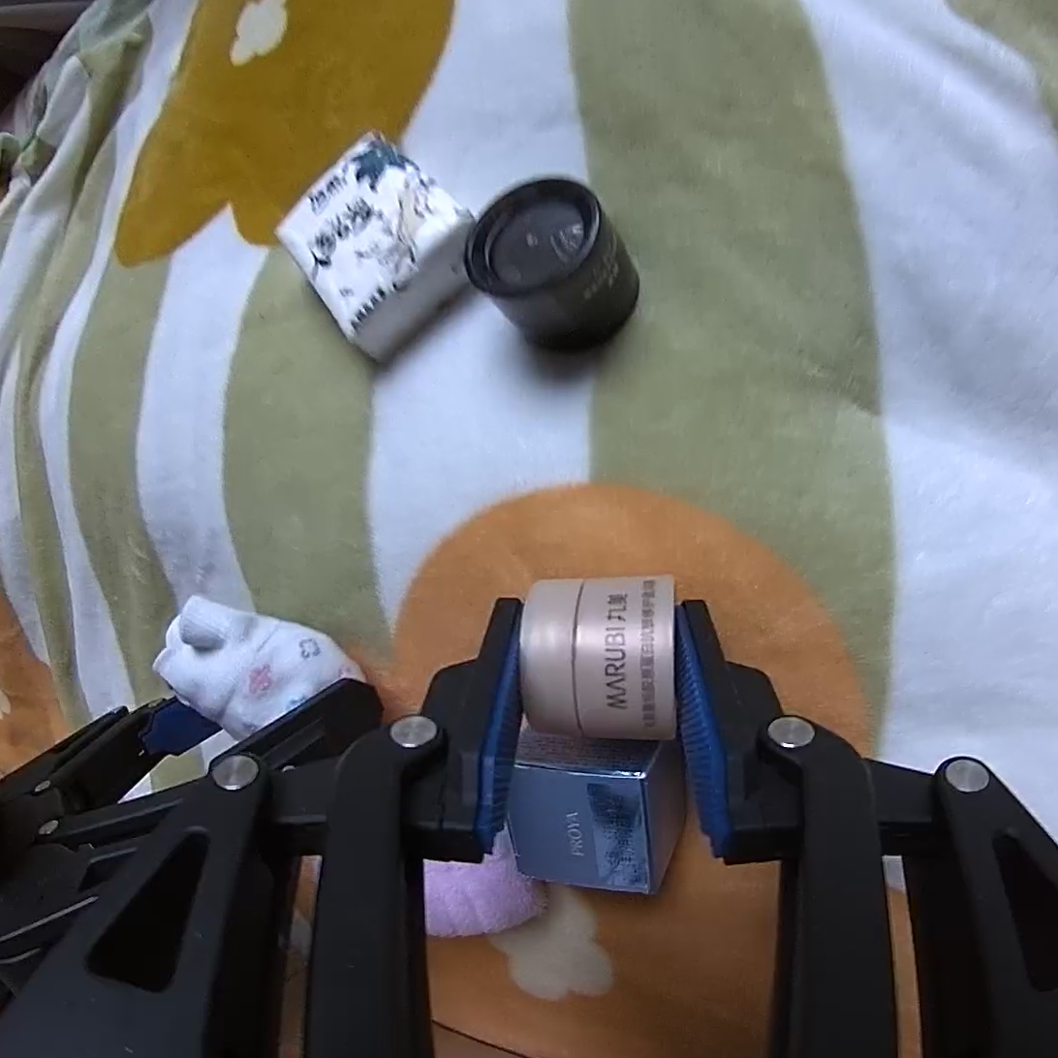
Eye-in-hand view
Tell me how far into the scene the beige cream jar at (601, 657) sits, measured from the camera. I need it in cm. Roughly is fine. I'd say 11 centimeters.
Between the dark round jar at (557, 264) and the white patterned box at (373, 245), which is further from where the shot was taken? I'd go with the white patterned box.
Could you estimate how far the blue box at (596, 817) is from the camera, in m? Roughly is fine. 0.11 meters, roughly.
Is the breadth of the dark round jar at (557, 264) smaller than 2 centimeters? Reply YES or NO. NO
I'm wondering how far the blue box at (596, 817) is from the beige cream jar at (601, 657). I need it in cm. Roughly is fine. Just about 4 centimeters.
